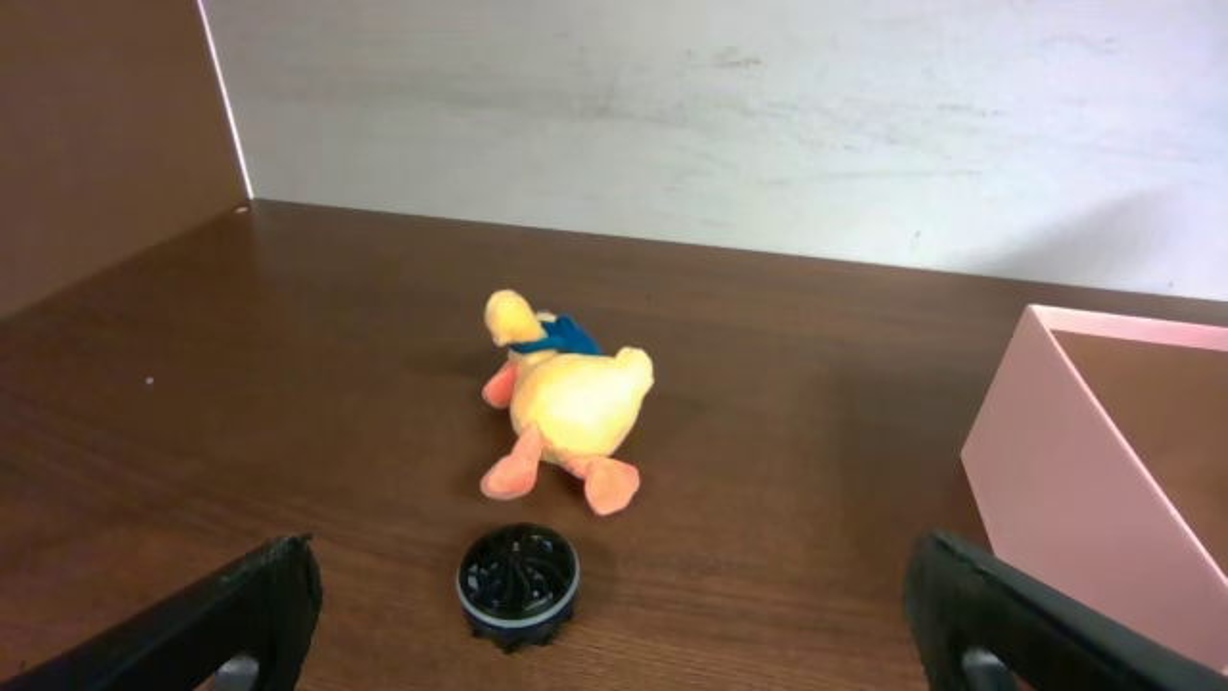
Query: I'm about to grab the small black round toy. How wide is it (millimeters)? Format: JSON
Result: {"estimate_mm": 49}
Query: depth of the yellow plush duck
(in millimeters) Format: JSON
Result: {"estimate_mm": 323}
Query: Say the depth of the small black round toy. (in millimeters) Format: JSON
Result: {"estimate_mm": 259}
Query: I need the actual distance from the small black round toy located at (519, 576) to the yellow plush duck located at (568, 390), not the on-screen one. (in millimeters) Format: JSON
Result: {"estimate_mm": 98}
